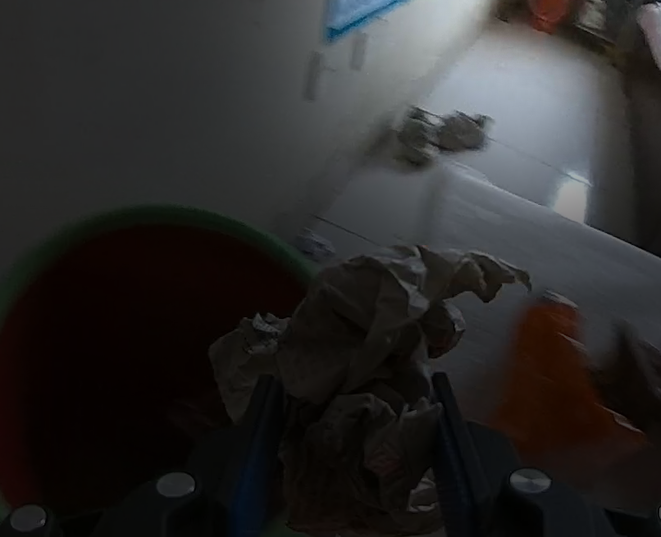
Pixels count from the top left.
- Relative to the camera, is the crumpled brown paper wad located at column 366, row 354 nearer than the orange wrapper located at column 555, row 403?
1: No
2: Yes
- 2
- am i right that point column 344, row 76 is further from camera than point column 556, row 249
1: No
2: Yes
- 2
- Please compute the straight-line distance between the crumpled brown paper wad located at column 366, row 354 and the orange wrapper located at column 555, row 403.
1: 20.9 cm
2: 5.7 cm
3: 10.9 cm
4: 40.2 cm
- 1
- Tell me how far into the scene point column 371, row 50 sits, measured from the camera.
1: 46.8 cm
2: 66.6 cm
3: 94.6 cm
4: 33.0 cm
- 3
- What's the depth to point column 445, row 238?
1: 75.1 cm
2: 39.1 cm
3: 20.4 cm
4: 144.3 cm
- 2
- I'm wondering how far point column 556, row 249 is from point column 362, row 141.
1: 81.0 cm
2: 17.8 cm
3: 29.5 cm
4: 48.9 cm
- 1
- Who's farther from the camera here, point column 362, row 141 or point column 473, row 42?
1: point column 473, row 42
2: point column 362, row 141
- 1
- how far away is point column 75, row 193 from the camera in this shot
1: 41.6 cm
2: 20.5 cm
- 1
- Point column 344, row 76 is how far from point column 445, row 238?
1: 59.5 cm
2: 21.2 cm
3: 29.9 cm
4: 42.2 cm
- 1
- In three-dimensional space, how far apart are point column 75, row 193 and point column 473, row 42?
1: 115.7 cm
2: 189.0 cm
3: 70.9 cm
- 2
